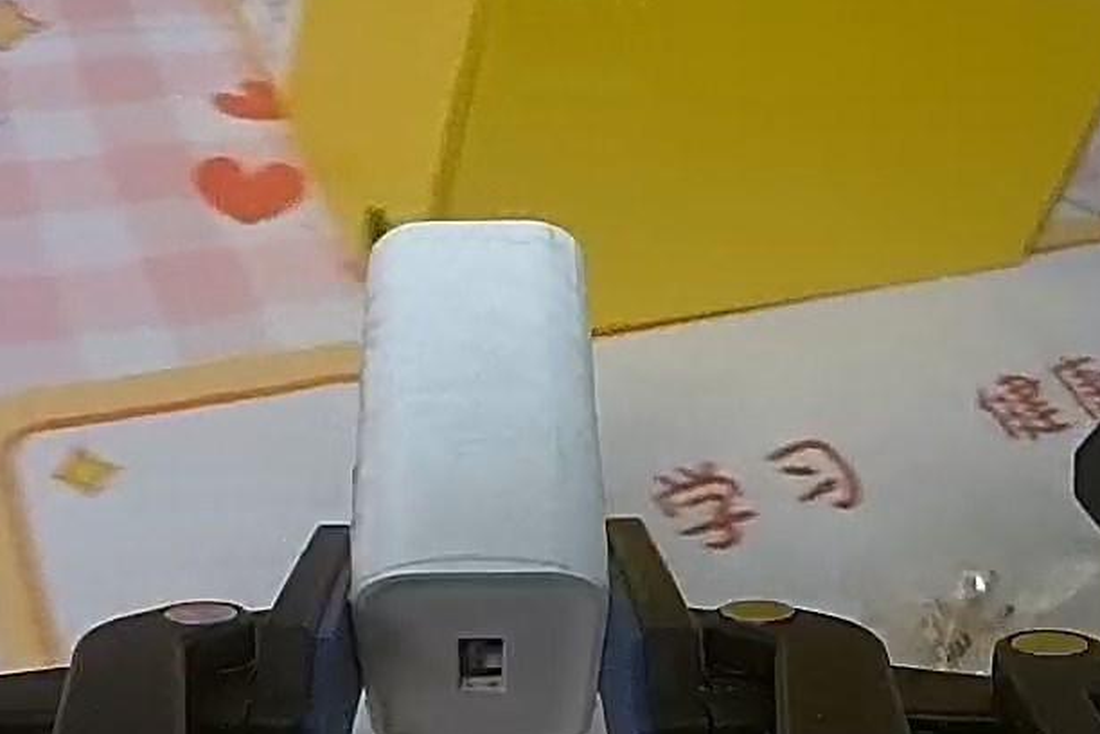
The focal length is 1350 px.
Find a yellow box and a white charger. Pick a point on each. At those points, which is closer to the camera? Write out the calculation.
Yellow box: at (723, 69), depth ≈ 33.1 cm
White charger: at (475, 483), depth ≈ 12.5 cm
Compare the depths: 12.5 < 33.1
Answer: white charger
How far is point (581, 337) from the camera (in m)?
0.143
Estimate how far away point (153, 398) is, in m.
0.326
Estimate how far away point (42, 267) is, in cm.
35.4
